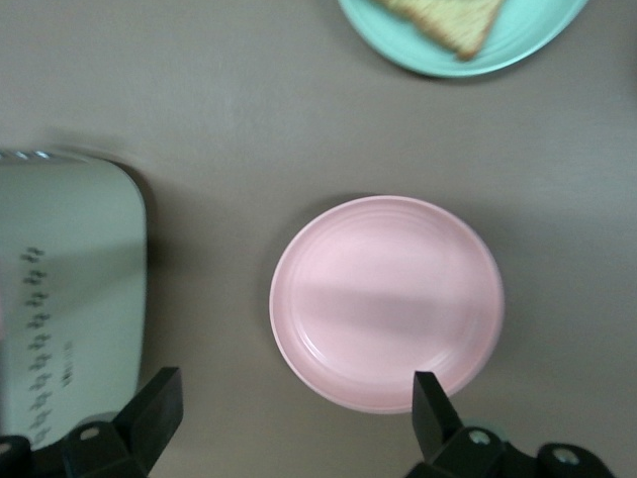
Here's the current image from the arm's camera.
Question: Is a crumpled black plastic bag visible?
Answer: No

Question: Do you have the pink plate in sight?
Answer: Yes

